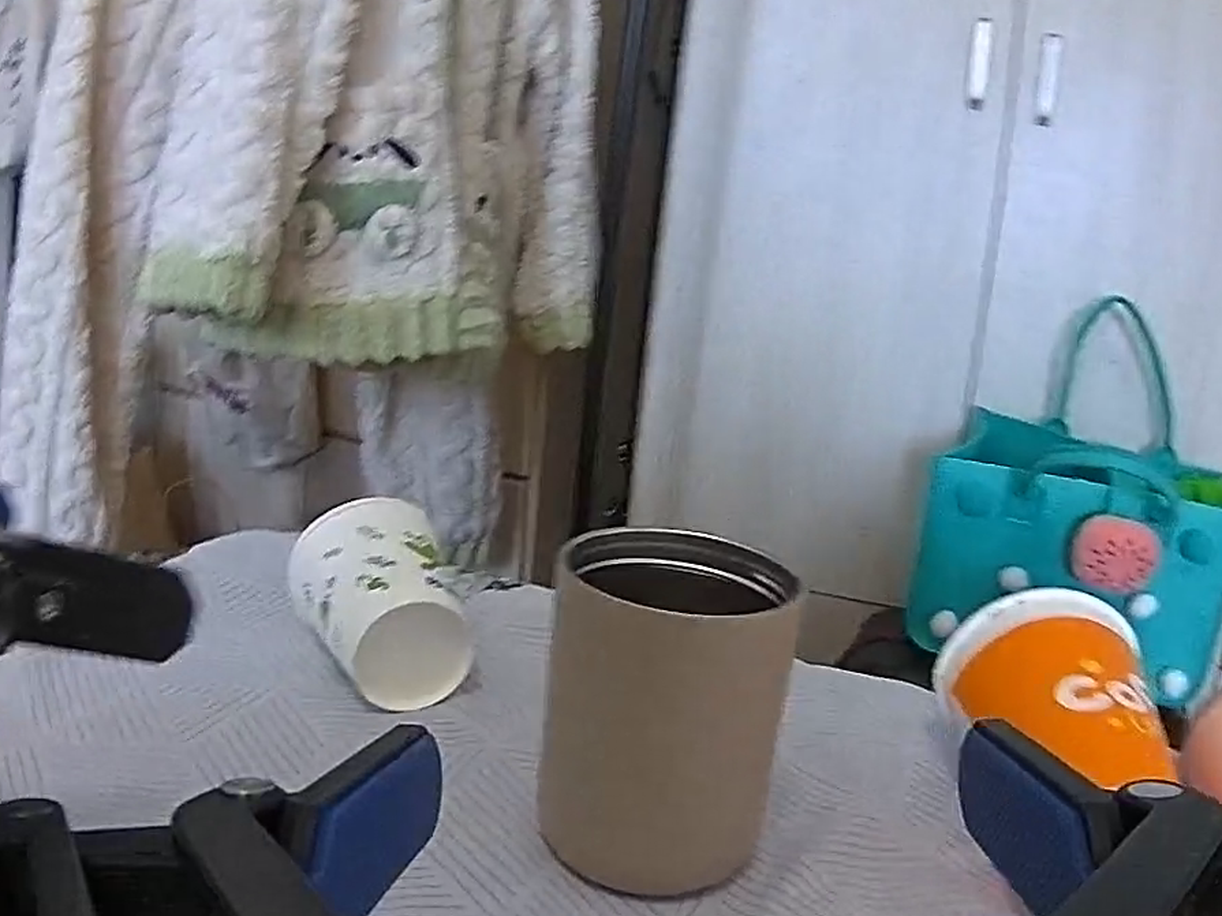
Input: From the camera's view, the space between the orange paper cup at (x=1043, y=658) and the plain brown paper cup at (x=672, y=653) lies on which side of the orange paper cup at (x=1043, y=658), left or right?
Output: left
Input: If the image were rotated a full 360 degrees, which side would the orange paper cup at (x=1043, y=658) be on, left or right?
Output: right
